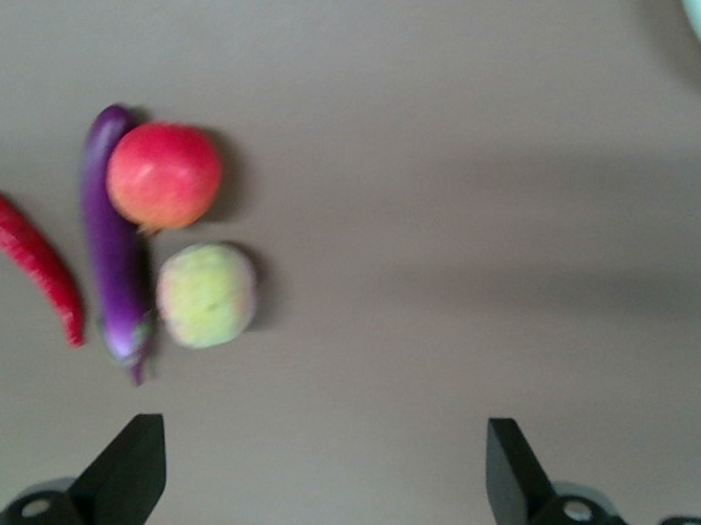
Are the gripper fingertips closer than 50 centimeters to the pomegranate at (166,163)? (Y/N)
Y
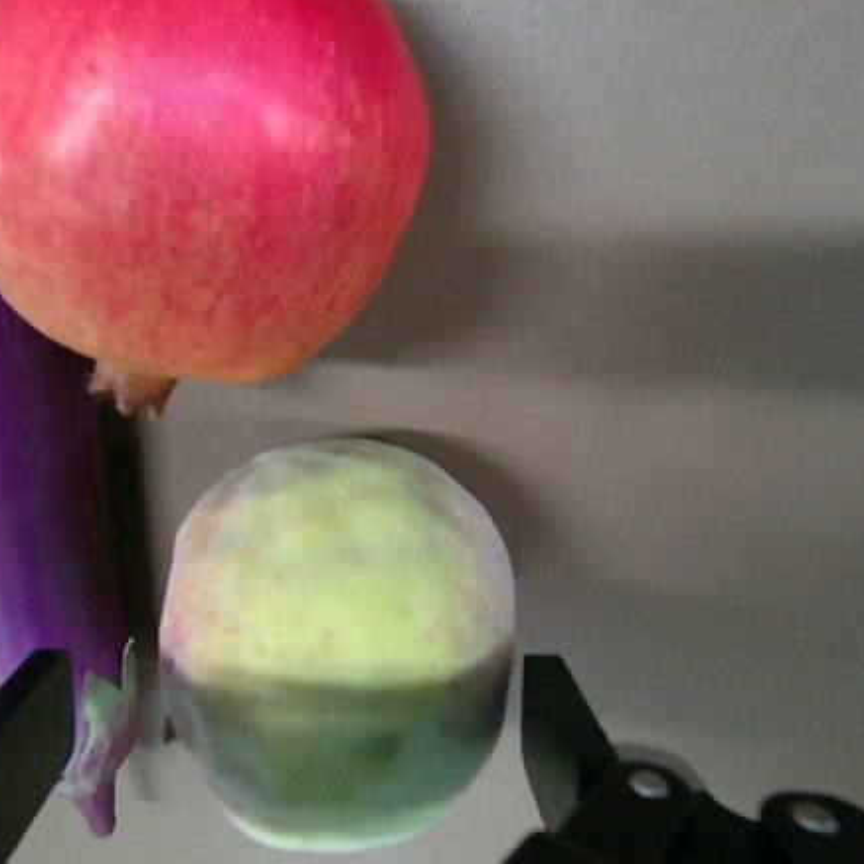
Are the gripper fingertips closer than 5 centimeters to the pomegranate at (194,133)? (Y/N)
N
